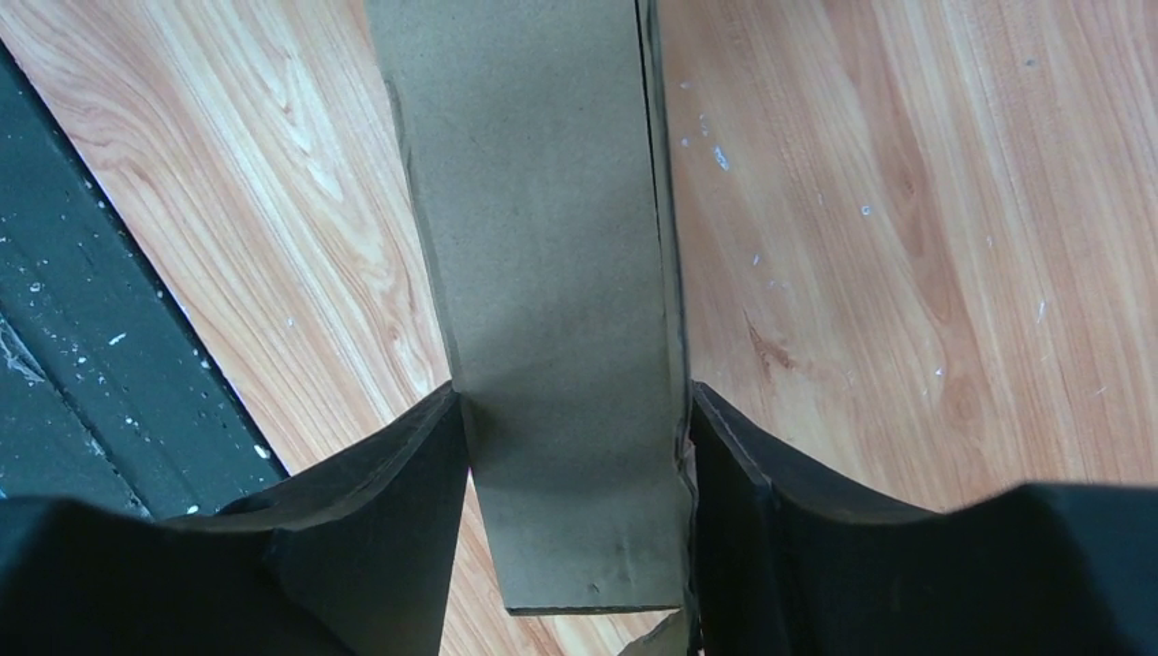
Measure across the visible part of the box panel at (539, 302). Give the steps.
Actual size ~ 5.0 cm
Endpoints: (437, 313), (679, 289)
Apparent size = sqrt((679 - 437)**2 + (313 - 289)**2) = 243 px
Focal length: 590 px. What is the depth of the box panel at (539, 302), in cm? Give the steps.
Distance from the camera = focal length * actual size / apparent size = 590 * 5.0 / 243 = 12.1 cm
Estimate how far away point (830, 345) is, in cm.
21.7
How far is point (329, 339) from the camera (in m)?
0.229
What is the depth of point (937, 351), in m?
0.215
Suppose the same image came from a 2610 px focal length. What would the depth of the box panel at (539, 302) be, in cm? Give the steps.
Distance from the camera = focal length * actual size / apparent size = 2610 * 5.0 / 243 = 53.7 cm
